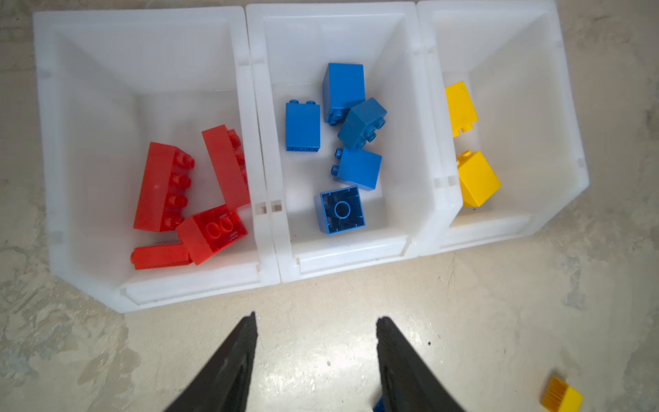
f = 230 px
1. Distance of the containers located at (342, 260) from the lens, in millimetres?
The distance between the lens and the containers located at (342, 260) is 185 millimetres.
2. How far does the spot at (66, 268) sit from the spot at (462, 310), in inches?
A straight line from the spot at (462, 310) to the spot at (66, 268) would be 12.4 inches long.
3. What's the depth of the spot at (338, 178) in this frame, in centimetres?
From the viewpoint of this photo, the spot at (338, 178) is 21.4 centimetres away.
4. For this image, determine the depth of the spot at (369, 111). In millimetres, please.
The camera is separated from the spot at (369, 111) by 197 millimetres.
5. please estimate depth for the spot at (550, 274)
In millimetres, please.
From where the picture was taken, the spot at (550, 274) is about 252 millimetres away.
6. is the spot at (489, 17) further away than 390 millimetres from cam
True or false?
False.
